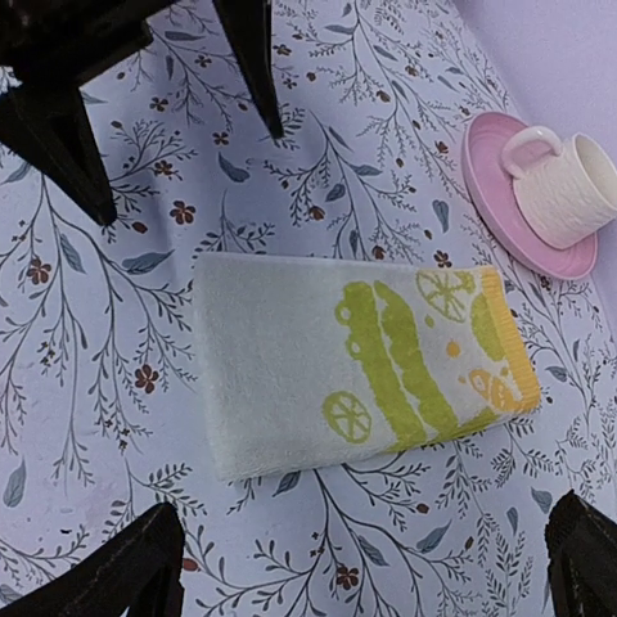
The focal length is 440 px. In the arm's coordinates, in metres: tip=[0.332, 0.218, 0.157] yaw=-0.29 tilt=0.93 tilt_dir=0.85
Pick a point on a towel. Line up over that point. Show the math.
Towel: at (334, 360)
Spot straight below the gripper: (232, 495)
Offset right in the image ≈ 0.055 m
Offset up in the image ≈ 0.080 m
Image right, in the arm's axes = (cos(yaw), sin(yaw)) = (cos(-0.29), sin(-0.29)) = (0.958, -0.286)
Image up, in the arm's axes = (-sin(yaw), cos(yaw)) = (0.286, 0.958)
Move = offset right × image right + offset up × image up = 0.055 × (0.958, -0.286) + 0.080 × (0.286, 0.958) = (0.076, 0.061) m
Target = tip + move = (0.332, 0.218) + (0.076, 0.061) = (0.408, 0.279) m
Distance to move = √(0.076² + 0.061²) = 0.097 m
Lined up before the move (within 0.02 m)? 0.097 ≥ 0.02, so no
